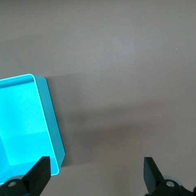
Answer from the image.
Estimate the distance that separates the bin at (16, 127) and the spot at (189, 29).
~69.4 centimeters.

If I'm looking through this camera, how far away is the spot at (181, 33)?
~50.6 centimeters.

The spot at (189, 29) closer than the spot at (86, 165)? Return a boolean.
True

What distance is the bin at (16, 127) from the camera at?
~59.8 centimeters.

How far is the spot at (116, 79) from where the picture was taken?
~54.5 centimeters.

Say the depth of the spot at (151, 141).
~56.4 centimeters.

